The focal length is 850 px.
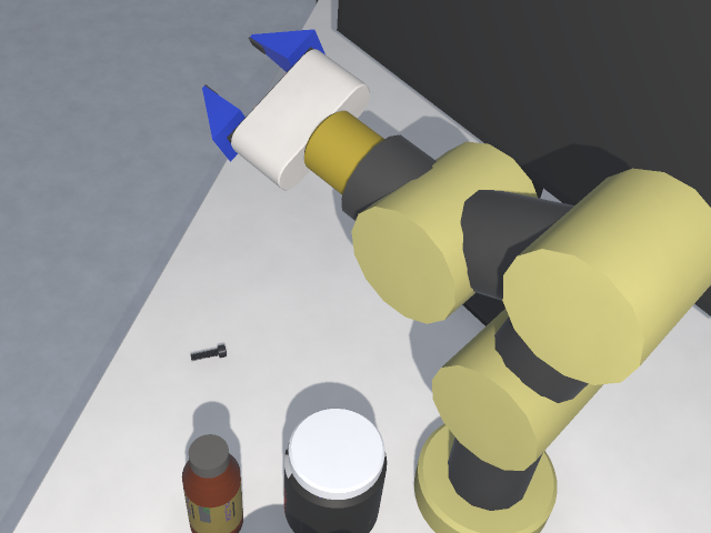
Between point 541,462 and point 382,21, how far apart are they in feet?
1.637

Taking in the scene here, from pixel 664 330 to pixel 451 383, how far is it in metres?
0.172

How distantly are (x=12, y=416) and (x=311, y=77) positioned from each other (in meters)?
1.211

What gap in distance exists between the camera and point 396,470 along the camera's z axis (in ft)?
2.494

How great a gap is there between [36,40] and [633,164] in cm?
212.8

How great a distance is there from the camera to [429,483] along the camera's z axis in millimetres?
715

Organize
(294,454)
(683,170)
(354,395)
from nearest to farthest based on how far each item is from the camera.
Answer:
(294,454)
(683,170)
(354,395)

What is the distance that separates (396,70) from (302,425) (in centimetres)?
45.4

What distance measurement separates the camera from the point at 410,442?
78.1cm

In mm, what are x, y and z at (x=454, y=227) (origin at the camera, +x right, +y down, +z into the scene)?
(64, -25, 545)

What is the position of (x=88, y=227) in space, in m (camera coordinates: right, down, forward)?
(-0.612, -0.090, 1.940)

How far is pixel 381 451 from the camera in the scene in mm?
659

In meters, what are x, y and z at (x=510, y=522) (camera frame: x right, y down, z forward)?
(0.127, 0.210, 0.696)

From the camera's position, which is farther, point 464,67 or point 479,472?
point 464,67

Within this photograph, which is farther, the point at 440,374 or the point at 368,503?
the point at 368,503

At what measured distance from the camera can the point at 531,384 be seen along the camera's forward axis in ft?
1.851

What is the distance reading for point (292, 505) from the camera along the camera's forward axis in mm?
678

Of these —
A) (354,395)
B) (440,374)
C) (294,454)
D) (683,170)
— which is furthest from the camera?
(354,395)

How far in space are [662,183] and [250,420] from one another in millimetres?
443

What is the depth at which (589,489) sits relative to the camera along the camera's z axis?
760 mm

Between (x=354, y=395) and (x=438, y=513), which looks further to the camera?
(x=354, y=395)

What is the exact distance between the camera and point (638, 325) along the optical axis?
0.448 meters

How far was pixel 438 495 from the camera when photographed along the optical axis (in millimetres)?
707
